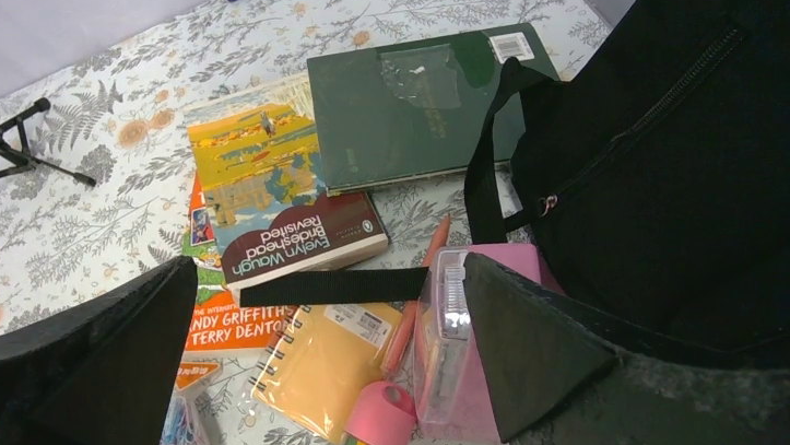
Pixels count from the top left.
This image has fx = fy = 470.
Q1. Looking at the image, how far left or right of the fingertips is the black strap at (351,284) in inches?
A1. Right by 0.6 inches

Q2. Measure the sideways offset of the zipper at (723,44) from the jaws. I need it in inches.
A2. Right by 5.8 inches

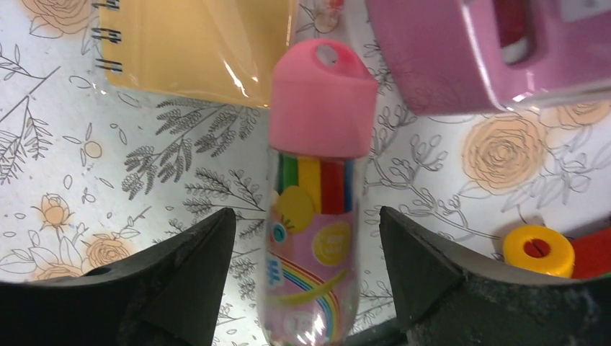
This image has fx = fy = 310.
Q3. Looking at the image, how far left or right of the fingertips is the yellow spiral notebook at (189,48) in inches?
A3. Left by 2.1 inches

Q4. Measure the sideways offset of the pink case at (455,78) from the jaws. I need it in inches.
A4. Right by 1.7 inches

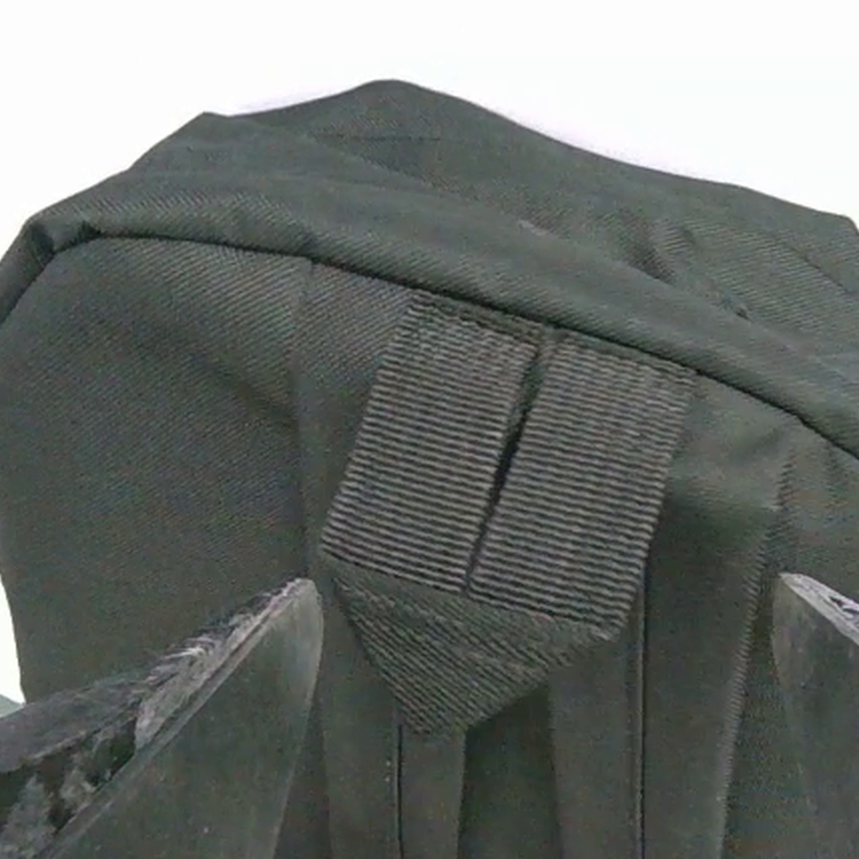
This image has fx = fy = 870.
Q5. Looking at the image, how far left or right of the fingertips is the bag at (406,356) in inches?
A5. Left by 1.0 inches

